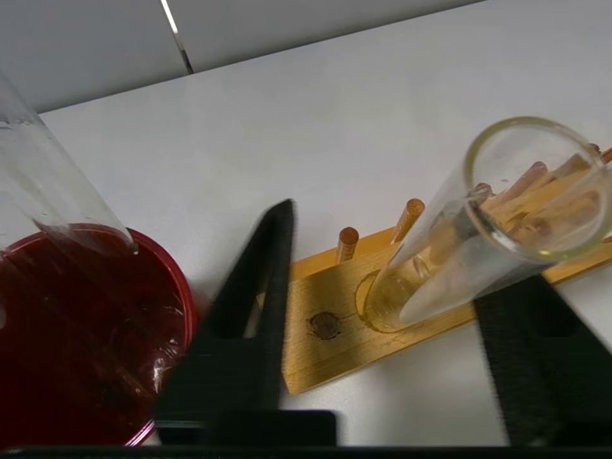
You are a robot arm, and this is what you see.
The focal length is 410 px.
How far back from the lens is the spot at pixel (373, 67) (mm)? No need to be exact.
about 288 millimetres
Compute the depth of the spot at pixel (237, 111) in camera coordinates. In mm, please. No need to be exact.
about 276 millimetres
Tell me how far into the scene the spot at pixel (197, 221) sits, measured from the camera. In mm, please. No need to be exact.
about 248 millimetres
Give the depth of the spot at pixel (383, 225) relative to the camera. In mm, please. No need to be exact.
about 243 millimetres
